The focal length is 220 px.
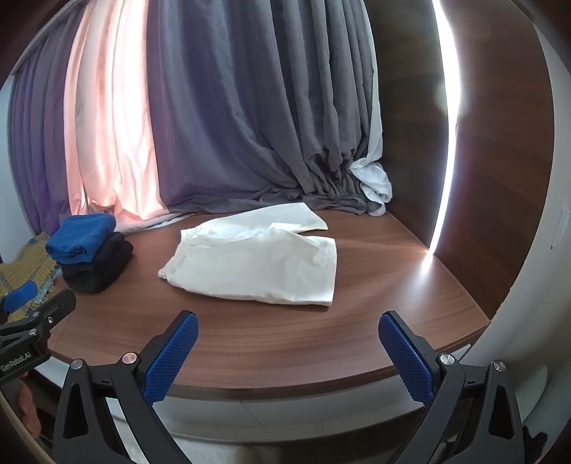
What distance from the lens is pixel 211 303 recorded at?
1.316 feet

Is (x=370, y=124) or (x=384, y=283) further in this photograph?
(x=370, y=124)

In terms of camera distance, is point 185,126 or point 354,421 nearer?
point 354,421

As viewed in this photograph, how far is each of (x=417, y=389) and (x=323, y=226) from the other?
570 millimetres

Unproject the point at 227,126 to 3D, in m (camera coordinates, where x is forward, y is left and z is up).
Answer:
(0.609, 0.198, 0.389)

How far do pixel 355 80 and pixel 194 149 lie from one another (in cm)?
53.9

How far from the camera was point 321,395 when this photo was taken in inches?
11.05

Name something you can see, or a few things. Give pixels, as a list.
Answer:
- dark wood wall panel (500,178)

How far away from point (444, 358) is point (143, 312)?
0.495m

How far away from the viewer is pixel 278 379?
0.877 feet

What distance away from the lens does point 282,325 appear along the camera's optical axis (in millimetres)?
352

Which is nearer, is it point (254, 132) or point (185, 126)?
point (185, 126)

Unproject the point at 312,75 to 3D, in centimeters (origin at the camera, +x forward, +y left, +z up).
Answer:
(48.1, -6.6, 48.9)

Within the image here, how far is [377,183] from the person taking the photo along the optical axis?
64.2 cm

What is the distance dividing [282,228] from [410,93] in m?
0.523

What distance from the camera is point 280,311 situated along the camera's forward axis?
380 millimetres

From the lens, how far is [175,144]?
1.917 feet

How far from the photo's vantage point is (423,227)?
1.711 ft
